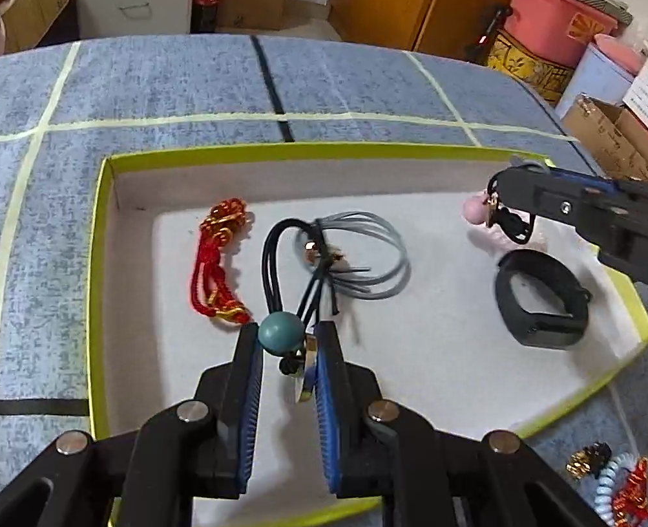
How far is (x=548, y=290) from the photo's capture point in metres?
0.212

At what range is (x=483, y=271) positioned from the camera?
0.206m

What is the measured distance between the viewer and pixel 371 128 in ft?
0.841

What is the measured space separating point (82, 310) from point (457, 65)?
1.326 feet

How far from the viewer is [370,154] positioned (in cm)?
19.9

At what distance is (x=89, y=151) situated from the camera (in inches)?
7.34

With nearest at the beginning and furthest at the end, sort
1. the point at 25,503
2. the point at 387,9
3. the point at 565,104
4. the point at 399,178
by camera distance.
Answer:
the point at 25,503, the point at 399,178, the point at 565,104, the point at 387,9

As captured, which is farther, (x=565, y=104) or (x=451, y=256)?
(x=565, y=104)

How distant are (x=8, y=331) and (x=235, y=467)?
126mm

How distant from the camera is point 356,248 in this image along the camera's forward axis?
0.633 ft

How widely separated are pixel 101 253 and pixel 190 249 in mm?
45

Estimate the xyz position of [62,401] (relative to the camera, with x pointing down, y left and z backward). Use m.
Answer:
(0.053, 0.094, -0.117)

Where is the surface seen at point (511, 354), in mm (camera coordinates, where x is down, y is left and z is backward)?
(46, -94, -180)

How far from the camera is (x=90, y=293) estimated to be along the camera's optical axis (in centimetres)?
11.4

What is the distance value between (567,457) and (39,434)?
232 millimetres

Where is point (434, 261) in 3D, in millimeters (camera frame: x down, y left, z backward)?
(0, -57, -201)

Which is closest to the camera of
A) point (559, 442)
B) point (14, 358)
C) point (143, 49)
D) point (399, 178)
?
point (14, 358)

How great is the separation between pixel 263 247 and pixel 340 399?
10.8cm

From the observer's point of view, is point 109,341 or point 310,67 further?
point 310,67

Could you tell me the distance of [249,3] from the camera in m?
1.250

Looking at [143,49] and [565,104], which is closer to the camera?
[143,49]

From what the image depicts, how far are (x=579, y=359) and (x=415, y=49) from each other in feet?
3.408

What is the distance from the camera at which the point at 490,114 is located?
0.322 meters
